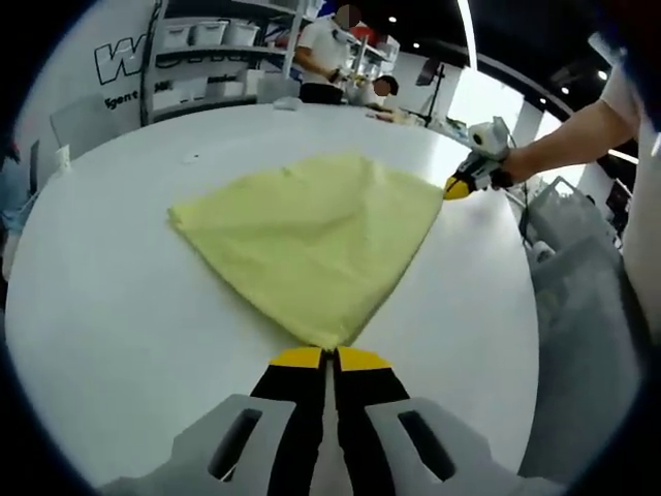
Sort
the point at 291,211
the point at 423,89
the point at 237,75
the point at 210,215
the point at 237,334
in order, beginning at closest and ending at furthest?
1. the point at 237,334
2. the point at 210,215
3. the point at 291,211
4. the point at 237,75
5. the point at 423,89

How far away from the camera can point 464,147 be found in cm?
137.8

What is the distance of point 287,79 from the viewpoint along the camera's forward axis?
1.885m

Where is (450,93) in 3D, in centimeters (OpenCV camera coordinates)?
(296.1, -392.8, 396.1)

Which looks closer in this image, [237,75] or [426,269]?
[426,269]

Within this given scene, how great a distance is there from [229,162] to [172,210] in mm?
150

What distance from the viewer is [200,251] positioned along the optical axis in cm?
16.5

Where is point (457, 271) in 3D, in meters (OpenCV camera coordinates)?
(0.136, 0.026, 0.216)

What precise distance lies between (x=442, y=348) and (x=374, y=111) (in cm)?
199.2

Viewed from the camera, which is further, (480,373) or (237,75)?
(237,75)

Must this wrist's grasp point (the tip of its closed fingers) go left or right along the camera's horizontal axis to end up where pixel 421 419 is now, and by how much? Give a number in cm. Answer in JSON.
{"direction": "right", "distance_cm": 2.9}

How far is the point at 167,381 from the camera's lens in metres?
0.085

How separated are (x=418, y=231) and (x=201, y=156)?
0.371 metres

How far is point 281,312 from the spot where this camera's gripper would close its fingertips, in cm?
3.4

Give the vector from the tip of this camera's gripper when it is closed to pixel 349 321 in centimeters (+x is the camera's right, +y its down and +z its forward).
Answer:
(1.2, -0.2, 1.4)

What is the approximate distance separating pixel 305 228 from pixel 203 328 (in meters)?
0.118

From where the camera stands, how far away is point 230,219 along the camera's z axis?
0.633 feet

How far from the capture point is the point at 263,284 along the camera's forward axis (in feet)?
0.475

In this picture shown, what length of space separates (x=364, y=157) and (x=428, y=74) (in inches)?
79.89

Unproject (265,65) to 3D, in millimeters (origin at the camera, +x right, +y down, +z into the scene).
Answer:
(-894, -2381, 2021)

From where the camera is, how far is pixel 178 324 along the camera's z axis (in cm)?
11.5

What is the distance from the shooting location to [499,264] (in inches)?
9.83

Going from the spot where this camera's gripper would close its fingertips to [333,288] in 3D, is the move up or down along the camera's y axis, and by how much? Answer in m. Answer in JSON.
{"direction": "up", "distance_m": 0.022}

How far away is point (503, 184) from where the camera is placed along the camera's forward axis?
33.5cm

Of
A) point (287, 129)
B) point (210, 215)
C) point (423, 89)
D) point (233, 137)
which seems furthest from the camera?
point (423, 89)

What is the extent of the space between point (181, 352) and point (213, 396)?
0.036 meters

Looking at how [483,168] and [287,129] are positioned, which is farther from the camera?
[287,129]
